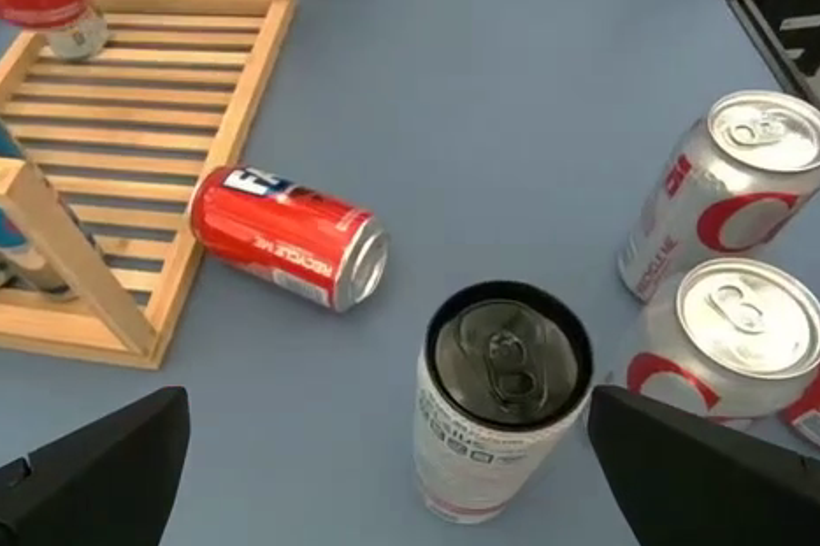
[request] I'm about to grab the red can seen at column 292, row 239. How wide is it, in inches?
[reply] 2.4 in
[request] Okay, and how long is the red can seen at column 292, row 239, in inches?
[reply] 5.2 in
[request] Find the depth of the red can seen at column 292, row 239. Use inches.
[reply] 13.5 in
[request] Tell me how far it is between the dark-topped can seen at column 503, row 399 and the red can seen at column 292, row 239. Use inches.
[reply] 7.5 in
